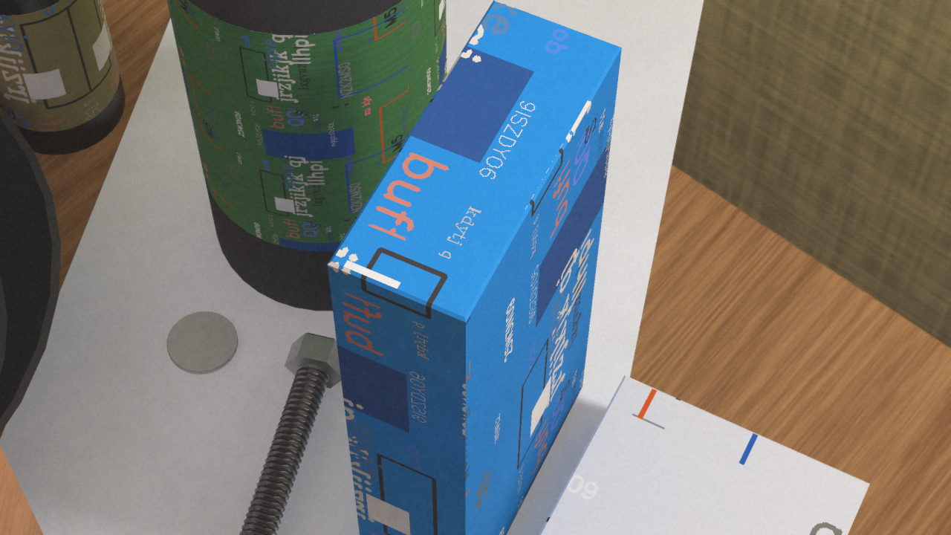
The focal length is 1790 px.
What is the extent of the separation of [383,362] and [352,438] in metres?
0.056

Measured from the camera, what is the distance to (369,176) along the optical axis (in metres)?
0.587

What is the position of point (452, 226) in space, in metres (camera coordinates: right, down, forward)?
(-0.006, -0.010, 0.444)

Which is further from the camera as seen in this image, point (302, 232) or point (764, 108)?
point (764, 108)

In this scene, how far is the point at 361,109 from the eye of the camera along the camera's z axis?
1.825ft

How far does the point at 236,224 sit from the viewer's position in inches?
24.57

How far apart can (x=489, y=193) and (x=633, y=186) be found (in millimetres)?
239

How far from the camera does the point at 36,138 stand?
0.683 metres

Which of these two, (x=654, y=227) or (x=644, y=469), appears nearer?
(x=644, y=469)

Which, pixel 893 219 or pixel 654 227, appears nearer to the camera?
pixel 654 227

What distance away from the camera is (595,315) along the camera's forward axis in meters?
0.651

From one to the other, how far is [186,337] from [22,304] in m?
0.058

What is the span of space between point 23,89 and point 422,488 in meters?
0.240

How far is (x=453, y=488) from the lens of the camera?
0.511 metres

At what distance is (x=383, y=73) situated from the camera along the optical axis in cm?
54.7

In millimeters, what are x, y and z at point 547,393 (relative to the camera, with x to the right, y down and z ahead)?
(23, 40, 572)

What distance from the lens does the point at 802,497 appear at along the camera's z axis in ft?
1.911
